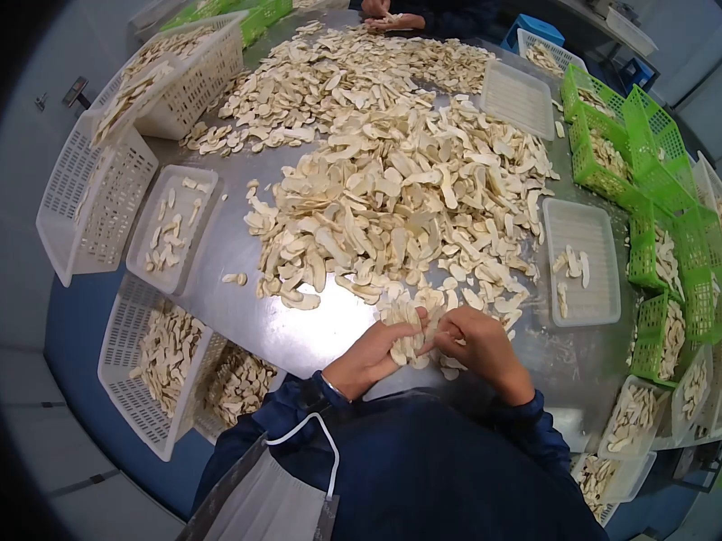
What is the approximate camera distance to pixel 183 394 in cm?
54.6

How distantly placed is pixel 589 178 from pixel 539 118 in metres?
0.225

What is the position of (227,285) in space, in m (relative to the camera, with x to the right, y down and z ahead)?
(-0.255, 0.028, 0.480)

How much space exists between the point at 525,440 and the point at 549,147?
0.657 m

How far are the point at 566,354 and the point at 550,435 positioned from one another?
8.40 inches

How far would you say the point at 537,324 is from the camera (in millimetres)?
435

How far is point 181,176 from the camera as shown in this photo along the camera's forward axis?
0.536 meters

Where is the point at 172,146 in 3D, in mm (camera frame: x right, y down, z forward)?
(-533, -330, 573)

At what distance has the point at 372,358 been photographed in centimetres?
35.9

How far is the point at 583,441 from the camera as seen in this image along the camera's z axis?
365mm

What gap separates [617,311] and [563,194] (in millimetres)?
299

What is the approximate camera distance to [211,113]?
58.6 centimetres

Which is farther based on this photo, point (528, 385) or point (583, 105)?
point (583, 105)

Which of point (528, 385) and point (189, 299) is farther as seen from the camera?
point (189, 299)

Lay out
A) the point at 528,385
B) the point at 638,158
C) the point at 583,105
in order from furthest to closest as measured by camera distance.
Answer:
the point at 583,105, the point at 638,158, the point at 528,385

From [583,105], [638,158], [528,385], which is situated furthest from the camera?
[583,105]

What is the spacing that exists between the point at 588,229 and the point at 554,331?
25.5cm

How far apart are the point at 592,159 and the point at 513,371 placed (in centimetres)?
50.8

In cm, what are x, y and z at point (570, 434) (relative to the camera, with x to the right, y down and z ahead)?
(41.4, 34.6, 37.0)

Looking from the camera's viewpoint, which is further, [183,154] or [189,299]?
[183,154]

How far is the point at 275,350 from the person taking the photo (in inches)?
17.80

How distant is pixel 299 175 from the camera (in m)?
0.494

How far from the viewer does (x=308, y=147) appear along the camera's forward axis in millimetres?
538
